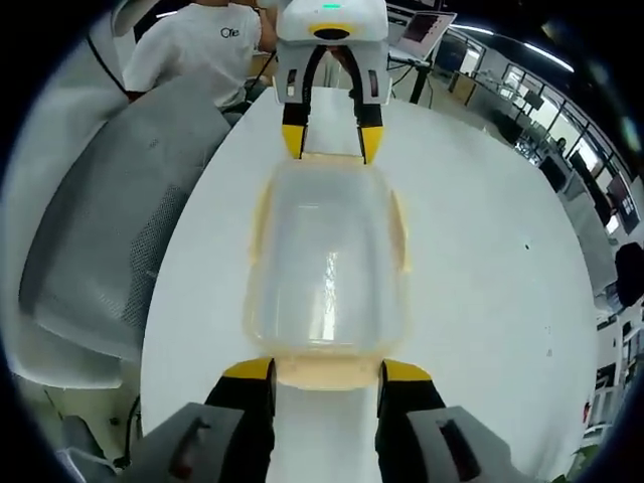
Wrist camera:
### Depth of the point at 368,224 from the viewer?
~237 mm

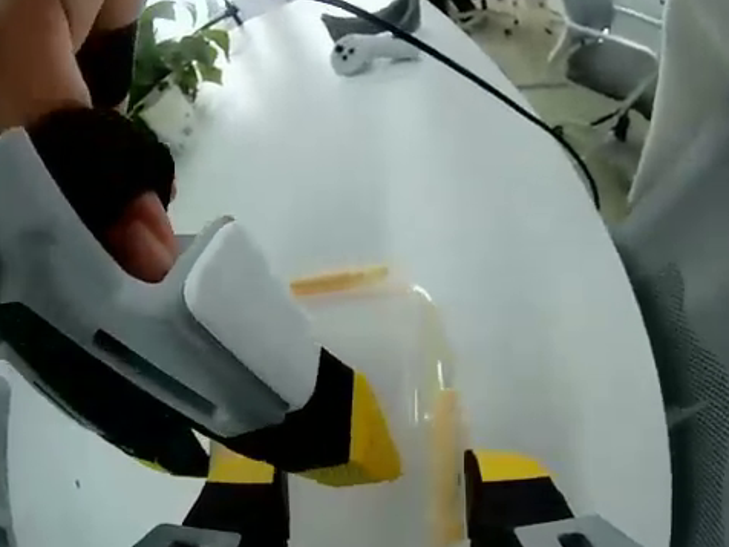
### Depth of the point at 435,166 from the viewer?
~277 mm

